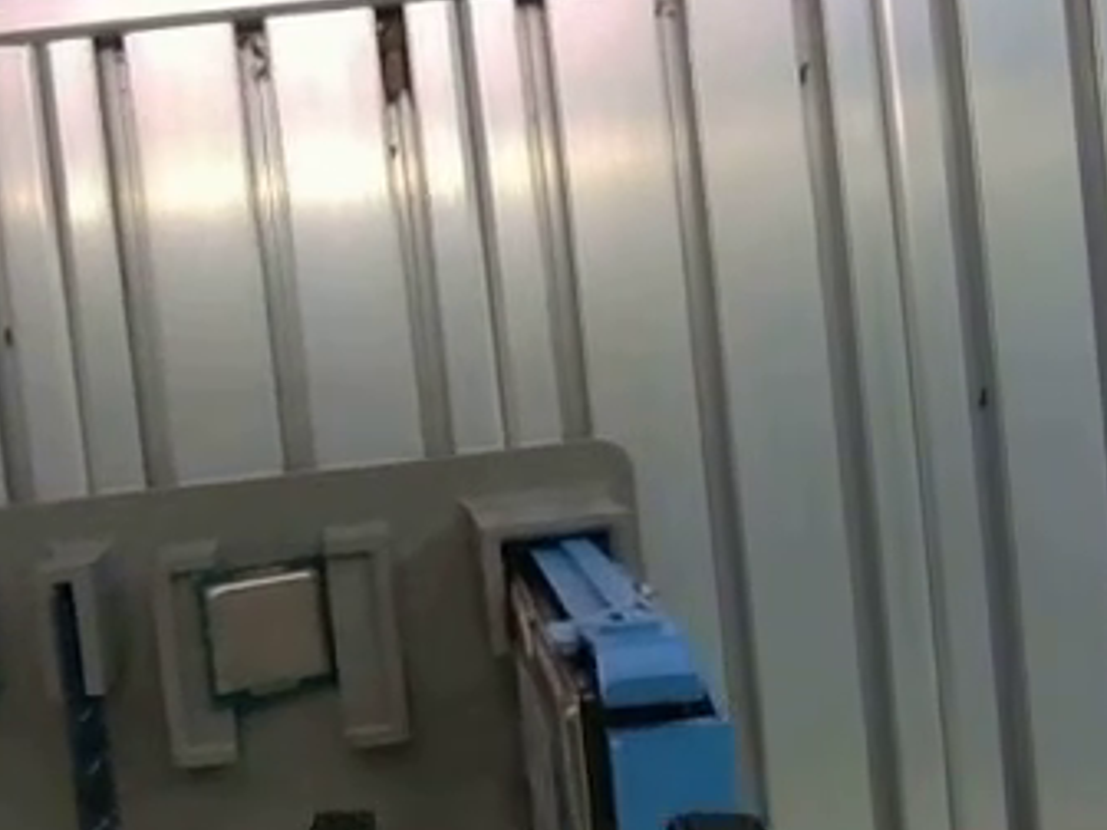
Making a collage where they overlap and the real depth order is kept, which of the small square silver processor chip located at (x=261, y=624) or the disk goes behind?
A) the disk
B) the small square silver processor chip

B

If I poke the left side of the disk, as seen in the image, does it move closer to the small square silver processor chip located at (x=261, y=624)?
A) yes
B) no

B

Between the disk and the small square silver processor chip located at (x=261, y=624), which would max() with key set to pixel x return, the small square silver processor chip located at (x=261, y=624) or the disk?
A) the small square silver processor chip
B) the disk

B

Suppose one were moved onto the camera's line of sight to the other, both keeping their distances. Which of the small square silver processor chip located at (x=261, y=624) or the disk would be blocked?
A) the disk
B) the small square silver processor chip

B

